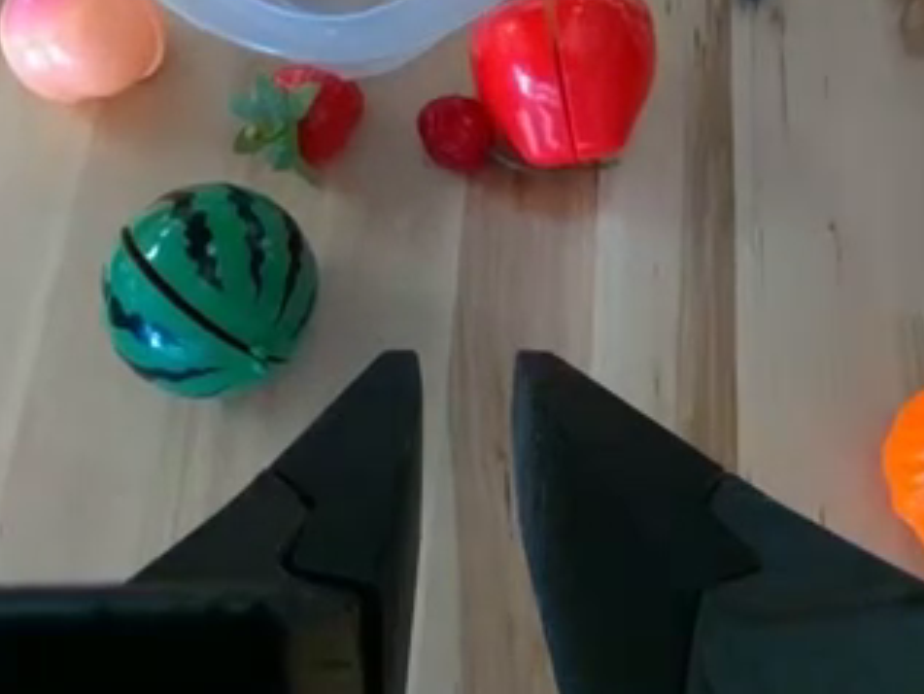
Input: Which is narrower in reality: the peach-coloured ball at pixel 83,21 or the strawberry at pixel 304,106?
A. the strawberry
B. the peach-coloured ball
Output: A. the strawberry
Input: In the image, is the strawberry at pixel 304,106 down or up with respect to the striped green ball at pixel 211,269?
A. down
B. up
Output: B. up
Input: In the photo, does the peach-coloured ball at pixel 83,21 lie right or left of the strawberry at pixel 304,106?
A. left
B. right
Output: A. left
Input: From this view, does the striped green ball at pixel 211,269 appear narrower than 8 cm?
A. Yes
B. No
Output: A. Yes
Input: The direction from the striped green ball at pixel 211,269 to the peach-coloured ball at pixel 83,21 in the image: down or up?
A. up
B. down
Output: A. up
